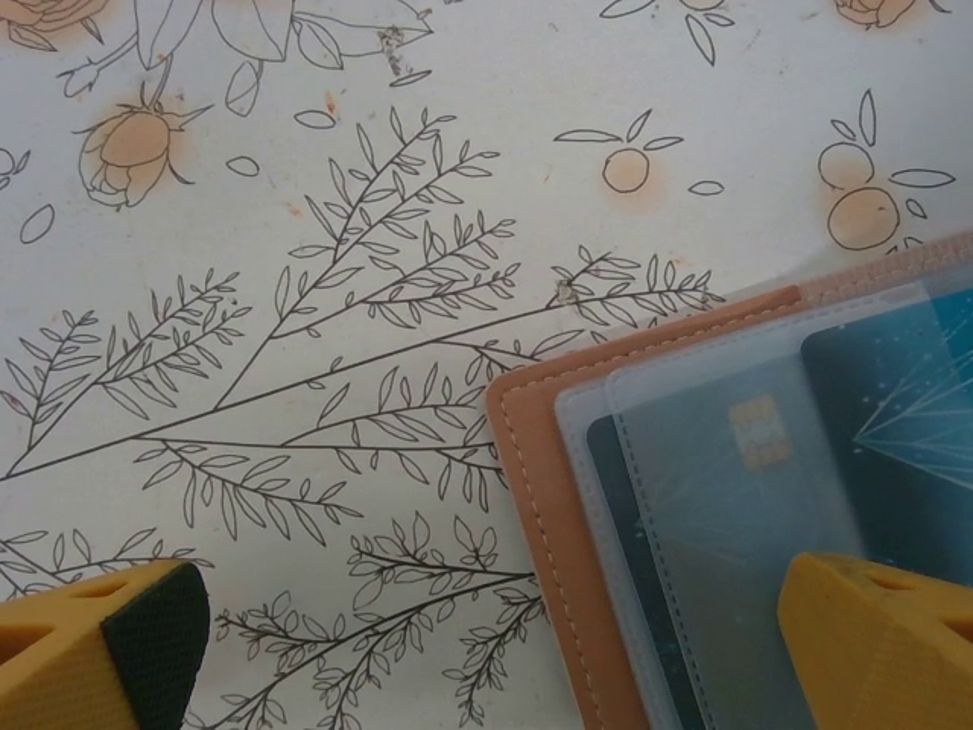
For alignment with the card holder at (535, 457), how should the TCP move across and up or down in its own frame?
Adjust 0.008 meters right and 0.013 meters up.
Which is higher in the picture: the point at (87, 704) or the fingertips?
In the picture, the fingertips appear higher than the point at (87, 704).
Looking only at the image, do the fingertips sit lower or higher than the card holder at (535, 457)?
In the image, the fingertips appear lower than the card holder at (535, 457).
